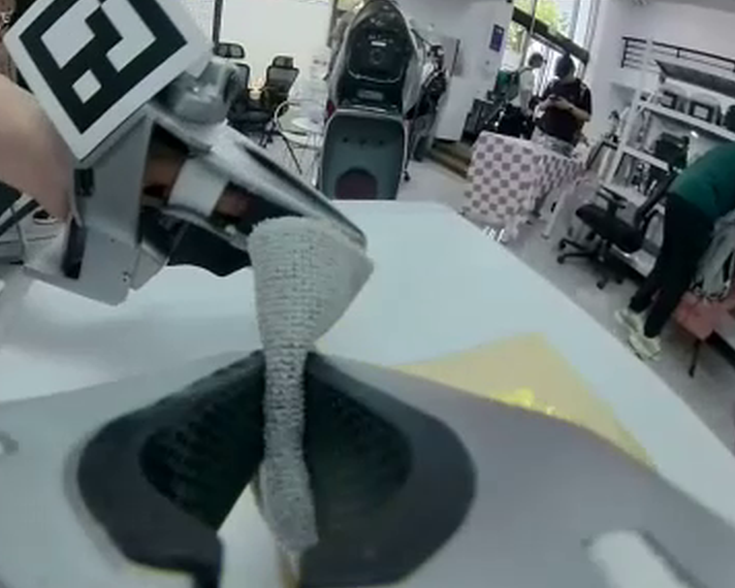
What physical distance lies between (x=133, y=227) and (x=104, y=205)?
16 millimetres

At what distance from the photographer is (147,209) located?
0.12 meters

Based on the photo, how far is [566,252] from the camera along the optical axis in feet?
9.43

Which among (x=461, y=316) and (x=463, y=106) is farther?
(x=463, y=106)

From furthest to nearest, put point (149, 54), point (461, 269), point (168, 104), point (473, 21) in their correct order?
point (473, 21)
point (461, 269)
point (168, 104)
point (149, 54)

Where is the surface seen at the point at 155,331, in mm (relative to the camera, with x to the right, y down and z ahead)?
(-178, 42, 237)

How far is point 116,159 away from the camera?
0.09 meters

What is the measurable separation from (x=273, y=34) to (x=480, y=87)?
3.69 meters

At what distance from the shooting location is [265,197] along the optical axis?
128 millimetres

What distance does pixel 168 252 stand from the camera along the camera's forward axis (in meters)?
0.14

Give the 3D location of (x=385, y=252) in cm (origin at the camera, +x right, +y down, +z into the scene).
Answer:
(2.4, -5.4, 42.5)

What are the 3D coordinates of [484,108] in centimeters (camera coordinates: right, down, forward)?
(214.4, -296.8, 469.0)

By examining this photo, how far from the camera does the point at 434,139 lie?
490.5 centimetres

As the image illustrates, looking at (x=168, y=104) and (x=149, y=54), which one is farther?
(x=168, y=104)

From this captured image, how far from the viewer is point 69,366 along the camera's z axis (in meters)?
0.18

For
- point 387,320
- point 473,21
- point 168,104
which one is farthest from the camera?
point 473,21

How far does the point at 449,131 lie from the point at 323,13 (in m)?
2.90

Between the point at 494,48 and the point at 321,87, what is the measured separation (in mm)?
3425

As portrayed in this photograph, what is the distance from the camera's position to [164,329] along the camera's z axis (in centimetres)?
24.1

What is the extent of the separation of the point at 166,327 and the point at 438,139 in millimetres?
5660

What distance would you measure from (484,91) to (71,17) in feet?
20.58

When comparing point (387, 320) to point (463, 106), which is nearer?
point (387, 320)

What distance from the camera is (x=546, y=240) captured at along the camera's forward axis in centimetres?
302.9
